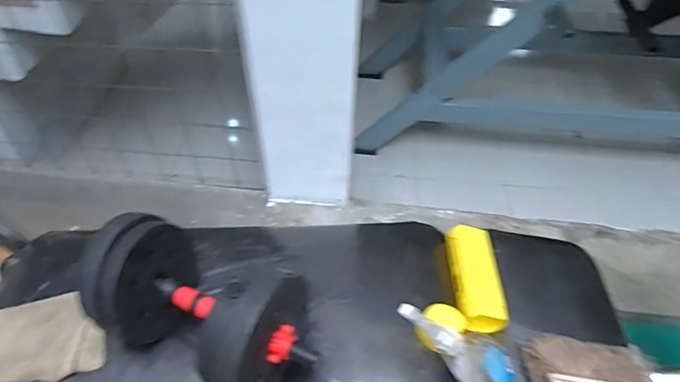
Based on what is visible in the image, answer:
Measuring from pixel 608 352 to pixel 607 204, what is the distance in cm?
176.3

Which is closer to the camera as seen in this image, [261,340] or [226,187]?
[261,340]

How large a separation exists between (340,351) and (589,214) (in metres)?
1.689

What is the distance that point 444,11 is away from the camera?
2469 mm

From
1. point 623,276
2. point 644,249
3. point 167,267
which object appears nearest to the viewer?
point 167,267

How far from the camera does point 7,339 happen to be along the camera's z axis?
74.0 centimetres

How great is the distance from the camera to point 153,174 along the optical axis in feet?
5.942

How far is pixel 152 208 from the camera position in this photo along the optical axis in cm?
180.8

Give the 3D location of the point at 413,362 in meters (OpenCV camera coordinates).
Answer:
(0.114, 0.269, 0.752)

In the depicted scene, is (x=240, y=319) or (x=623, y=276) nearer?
(x=240, y=319)

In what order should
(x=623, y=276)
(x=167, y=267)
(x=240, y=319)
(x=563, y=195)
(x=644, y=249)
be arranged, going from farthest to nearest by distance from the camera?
(x=563, y=195) > (x=644, y=249) > (x=623, y=276) > (x=167, y=267) > (x=240, y=319)

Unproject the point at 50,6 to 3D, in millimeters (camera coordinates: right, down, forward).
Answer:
(-899, -573, 1417)

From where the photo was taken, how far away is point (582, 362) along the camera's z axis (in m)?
0.708

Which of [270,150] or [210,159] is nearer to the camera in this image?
[270,150]

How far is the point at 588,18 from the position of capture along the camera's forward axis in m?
2.233

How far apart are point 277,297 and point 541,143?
2.160 m

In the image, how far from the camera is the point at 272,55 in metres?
1.328

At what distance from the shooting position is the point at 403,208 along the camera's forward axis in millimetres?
1736

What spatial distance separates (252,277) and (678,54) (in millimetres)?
2583

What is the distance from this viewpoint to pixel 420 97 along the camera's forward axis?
7.057 ft

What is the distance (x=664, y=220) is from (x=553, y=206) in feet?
1.483

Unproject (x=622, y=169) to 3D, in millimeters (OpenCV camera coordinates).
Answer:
(1316, -96, 2361)

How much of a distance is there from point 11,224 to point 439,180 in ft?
5.999
